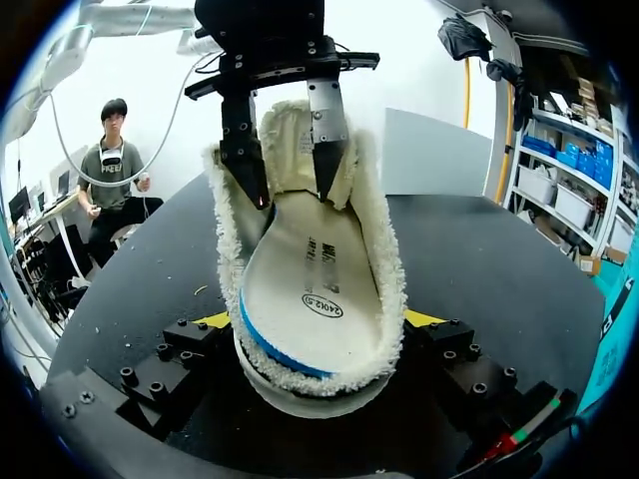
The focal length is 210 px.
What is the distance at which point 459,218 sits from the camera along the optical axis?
263 mm

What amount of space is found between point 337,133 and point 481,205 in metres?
0.374

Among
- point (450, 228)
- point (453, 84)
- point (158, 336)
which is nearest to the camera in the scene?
point (158, 336)

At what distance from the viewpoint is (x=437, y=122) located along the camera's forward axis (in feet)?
0.898

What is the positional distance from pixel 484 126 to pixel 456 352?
5.746 ft

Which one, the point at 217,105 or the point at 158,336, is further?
the point at 217,105

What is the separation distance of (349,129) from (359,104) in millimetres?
1471

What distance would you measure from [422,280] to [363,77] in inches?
61.70

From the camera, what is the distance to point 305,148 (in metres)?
0.168

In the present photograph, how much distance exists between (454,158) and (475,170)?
80mm

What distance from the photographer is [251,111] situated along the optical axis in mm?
111

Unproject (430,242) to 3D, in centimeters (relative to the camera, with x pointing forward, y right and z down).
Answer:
(20.0, 11.5, 0.6)

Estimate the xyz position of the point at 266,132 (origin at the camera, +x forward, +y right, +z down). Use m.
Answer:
(0.140, -0.041, -0.078)

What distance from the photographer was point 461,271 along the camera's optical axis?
0.518 ft

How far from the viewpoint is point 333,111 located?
11.3 centimetres

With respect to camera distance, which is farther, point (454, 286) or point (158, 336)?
point (454, 286)

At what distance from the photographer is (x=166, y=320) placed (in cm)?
10.5

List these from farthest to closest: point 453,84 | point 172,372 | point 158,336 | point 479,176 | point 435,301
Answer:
point 453,84, point 479,176, point 435,301, point 158,336, point 172,372

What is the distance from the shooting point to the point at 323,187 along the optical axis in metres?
0.124

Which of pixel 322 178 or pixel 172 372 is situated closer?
pixel 172 372

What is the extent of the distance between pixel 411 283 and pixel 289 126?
155 mm

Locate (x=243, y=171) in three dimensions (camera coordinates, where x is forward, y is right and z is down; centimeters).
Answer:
(11.7, -4.7, -4.0)

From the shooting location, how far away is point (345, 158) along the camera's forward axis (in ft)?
0.404
